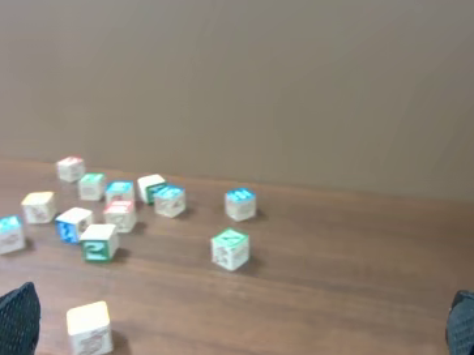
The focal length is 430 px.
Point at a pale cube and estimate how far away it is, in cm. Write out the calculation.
Location: (86, 319)
Opposite edges: (70, 336), (110, 326)
Apparent size = sqrt((110 - 70)^2 + (336 - 326)^2) = 41 px
True size: about 3.1 cm
Depth = focal length * true size / apparent size = 430 * 3.1 / 41 = 32.5 cm
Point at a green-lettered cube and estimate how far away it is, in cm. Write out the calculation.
Location: (98, 240)
Opposite edges: (80, 242), (118, 242)
Apparent size = 118 - 80 = 38 px
True size: about 4.0 cm
Depth = focal length * true size / apparent size = 430 * 4.0 / 38 = 45.3 cm
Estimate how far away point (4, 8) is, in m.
0.67
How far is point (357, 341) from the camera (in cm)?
35.1
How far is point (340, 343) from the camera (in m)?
0.35
